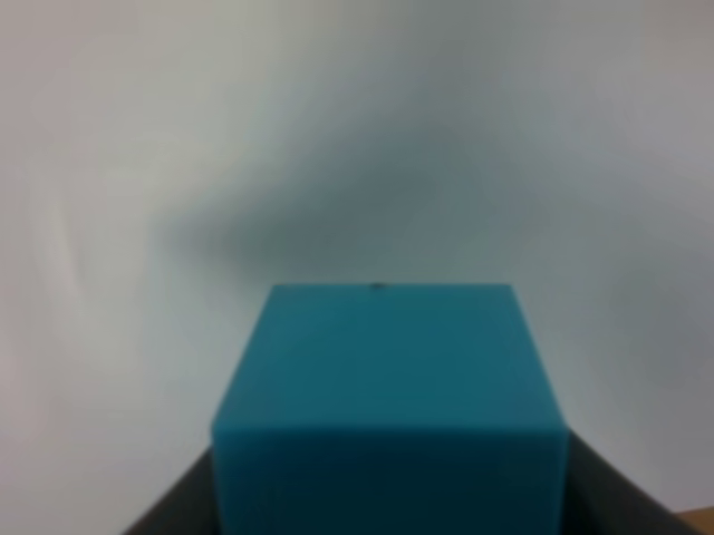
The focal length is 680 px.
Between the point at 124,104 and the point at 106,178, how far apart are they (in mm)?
21

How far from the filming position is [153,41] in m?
0.186

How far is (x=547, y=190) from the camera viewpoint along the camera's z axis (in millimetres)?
203

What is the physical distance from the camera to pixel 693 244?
21.0 cm

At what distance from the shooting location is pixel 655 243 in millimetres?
209

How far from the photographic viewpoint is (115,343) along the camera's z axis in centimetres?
20.3

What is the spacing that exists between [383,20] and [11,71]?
0.101m

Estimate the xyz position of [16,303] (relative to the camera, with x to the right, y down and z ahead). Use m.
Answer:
(-0.099, 0.010, 0.197)

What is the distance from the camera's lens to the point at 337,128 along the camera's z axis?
19.4 centimetres

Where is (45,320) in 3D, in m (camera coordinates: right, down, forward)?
(-0.091, 0.015, 0.199)

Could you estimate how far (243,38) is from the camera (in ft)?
0.614

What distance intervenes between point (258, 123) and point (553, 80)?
8.5cm

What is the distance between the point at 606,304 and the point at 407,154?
78 mm

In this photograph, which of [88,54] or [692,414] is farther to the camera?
[692,414]

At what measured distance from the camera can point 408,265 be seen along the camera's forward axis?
0.204 m

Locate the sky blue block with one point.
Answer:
[389, 414]
